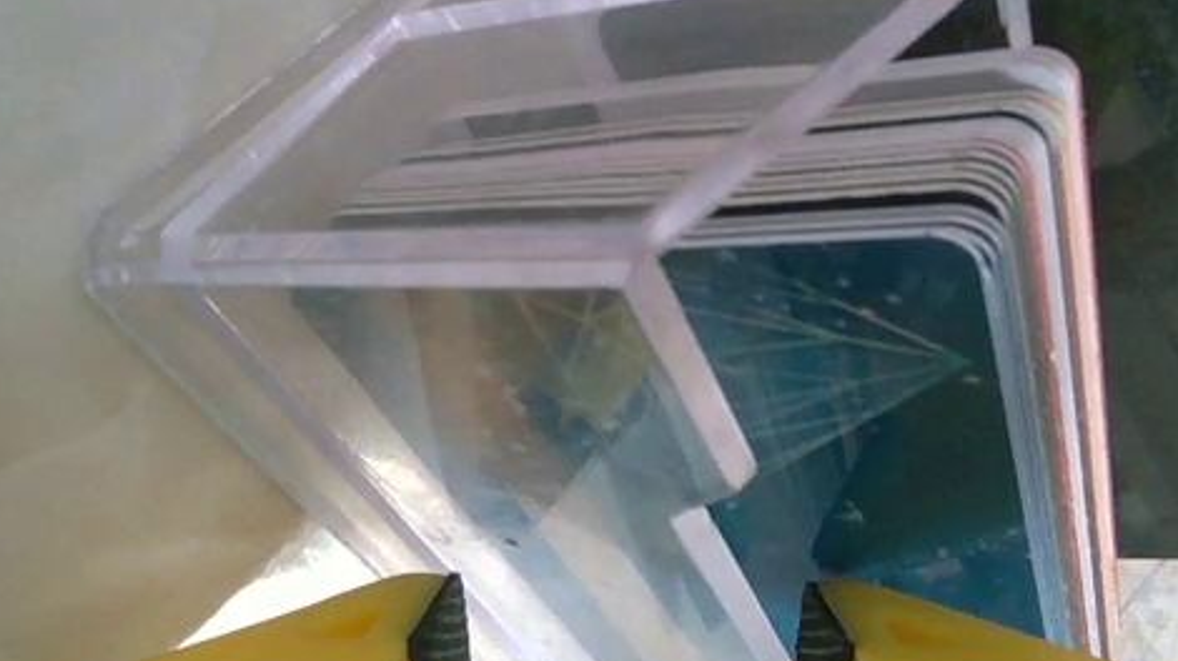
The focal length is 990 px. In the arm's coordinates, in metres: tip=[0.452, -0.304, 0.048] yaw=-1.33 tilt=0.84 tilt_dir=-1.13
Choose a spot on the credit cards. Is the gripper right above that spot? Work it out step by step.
Credit cards: pixel (893, 436)
Spot straight below the gripper: (633, 625)
Error right in the picture ~ 0.002 m
Error up in the picture ~ 0.028 m
Picture right, in the arm's axes = (cos(yaw), sin(yaw)) = (cos(-1.33), sin(-1.33)) = (0.238, -0.971)
Picture up, in the arm's axes = (-sin(yaw), cos(yaw)) = (0.971, 0.238)
Move = error right * picture right + error up * picture up = 0.002 * (0.238, -0.971) + 0.028 * (0.971, 0.238) = (0.028, 0.005) m
New position = tip + move = (0.452, -0.304) + (0.028, 0.005) = (0.480, -0.299) m
Distance to move = sqrt(0.028**2 + 0.005**2) = 0.028 m
Lined up (within 0.02 m)? 0.028 >= 0.02, so no
